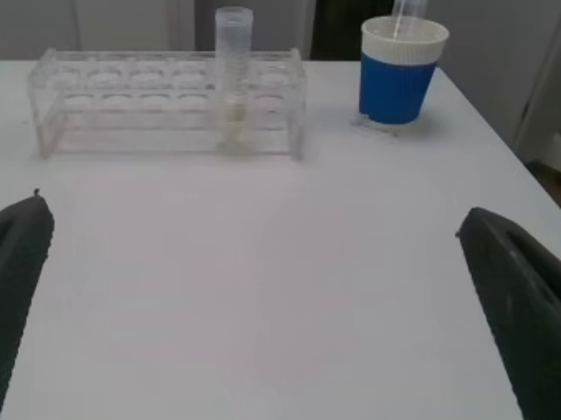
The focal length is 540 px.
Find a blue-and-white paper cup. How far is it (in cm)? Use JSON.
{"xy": [401, 58], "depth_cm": 47.8}
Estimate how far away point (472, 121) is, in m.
0.538
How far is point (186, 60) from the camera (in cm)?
50.9
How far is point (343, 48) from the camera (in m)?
2.447
